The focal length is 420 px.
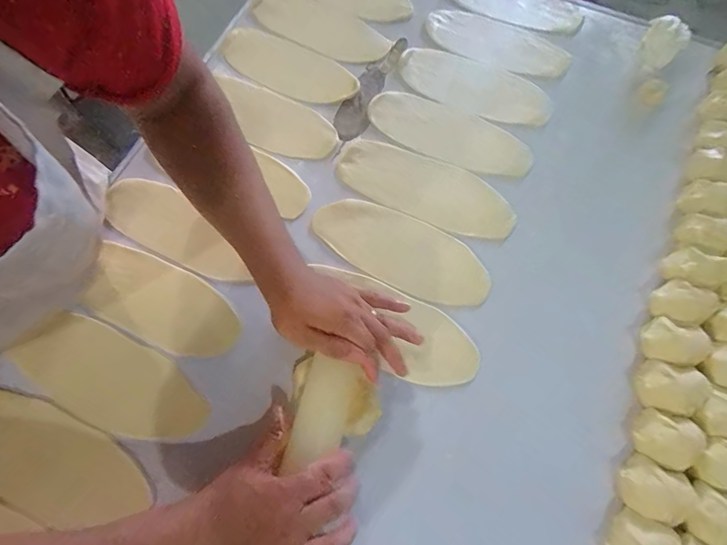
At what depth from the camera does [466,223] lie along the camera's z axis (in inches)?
20.62

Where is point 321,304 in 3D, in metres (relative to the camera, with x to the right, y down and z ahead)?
(-0.040, 0.030, 0.402)

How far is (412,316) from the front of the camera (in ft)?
1.599

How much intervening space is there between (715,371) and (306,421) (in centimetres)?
42.9

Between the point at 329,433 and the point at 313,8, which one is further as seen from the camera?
the point at 313,8

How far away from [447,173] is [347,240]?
0.163 metres

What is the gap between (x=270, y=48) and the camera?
632mm

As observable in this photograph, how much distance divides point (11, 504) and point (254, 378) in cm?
25.4

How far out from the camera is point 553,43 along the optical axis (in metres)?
0.637

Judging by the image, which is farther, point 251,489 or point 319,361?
point 319,361

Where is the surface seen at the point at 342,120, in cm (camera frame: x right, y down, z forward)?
(-2.9, -20.9, 58.1)

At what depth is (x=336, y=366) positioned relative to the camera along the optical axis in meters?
0.453

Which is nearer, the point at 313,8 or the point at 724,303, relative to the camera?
the point at 724,303

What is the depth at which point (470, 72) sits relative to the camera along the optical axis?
0.614 meters

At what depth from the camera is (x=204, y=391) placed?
448mm

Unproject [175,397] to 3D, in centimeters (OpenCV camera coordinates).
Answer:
(-19.8, 13.2, 44.5)

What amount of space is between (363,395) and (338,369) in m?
0.037

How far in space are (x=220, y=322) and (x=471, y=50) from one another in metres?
0.526

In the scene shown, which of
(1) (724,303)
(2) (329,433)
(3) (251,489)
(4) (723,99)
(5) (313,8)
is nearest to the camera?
(3) (251,489)

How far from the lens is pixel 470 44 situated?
63.4 centimetres

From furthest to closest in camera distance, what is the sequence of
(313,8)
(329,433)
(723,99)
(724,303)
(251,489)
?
(313,8), (723,99), (724,303), (329,433), (251,489)

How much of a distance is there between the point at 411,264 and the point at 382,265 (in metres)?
0.036

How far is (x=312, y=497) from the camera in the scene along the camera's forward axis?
0.358 metres
